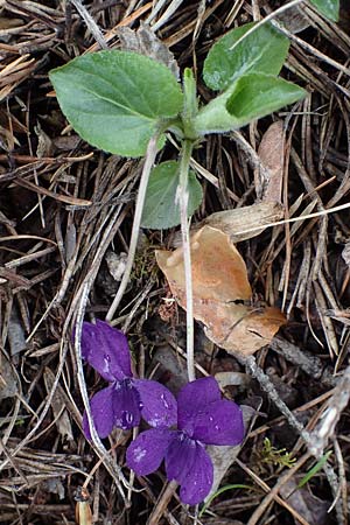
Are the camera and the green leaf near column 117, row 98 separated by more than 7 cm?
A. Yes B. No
A. Yes
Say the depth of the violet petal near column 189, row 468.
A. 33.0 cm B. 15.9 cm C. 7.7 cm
B. 15.9 cm
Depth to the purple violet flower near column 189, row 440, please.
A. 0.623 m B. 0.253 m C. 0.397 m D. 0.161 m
D. 0.161 m
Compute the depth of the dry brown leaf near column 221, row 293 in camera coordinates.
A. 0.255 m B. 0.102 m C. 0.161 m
C. 0.161 m
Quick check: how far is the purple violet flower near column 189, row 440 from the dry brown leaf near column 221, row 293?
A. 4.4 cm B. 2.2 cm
B. 2.2 cm
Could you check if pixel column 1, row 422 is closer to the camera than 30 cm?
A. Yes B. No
A. Yes
